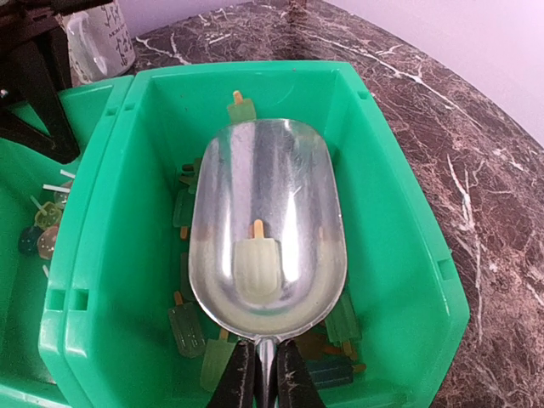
[INFO] range the surface at (114, 331) to the surface at (397, 124): 283 millimetres.
[INFO] distance camera to the surface at (391, 160): 108 millimetres.
[INFO] the surface at (114, 331) z-depth: 77 millimetres.
